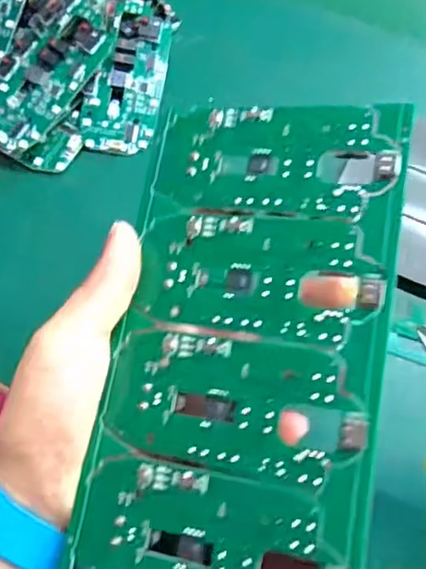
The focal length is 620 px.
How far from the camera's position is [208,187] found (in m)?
0.254

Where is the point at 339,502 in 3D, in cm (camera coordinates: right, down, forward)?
(4.1, 7.1, 20.5)

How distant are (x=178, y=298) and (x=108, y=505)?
81mm

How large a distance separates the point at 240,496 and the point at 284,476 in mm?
17

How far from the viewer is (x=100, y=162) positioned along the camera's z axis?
37.0 cm

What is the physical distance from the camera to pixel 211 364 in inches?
9.24

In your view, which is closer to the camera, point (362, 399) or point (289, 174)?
point (362, 399)

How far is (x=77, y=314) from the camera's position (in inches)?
9.47

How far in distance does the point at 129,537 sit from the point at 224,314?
0.286 feet

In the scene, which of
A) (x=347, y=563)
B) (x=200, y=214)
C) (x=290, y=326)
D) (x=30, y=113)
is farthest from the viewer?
(x=30, y=113)

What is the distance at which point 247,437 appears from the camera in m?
0.222

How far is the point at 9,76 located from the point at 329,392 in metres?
0.266

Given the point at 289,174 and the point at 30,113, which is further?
the point at 30,113

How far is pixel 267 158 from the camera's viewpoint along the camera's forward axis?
24.8 cm

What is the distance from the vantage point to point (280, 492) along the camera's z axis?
212 millimetres

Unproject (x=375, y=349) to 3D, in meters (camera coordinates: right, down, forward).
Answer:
(0.056, 0.022, 0.212)

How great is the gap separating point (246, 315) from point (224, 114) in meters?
0.087

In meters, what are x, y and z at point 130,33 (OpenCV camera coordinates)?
(-0.050, -0.153, 0.377)

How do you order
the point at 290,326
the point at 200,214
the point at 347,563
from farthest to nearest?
the point at 200,214, the point at 290,326, the point at 347,563

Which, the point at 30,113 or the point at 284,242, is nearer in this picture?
the point at 284,242

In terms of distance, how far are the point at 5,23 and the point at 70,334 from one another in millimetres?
223

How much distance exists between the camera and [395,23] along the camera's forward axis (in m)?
0.419

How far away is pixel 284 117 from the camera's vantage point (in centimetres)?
24.9
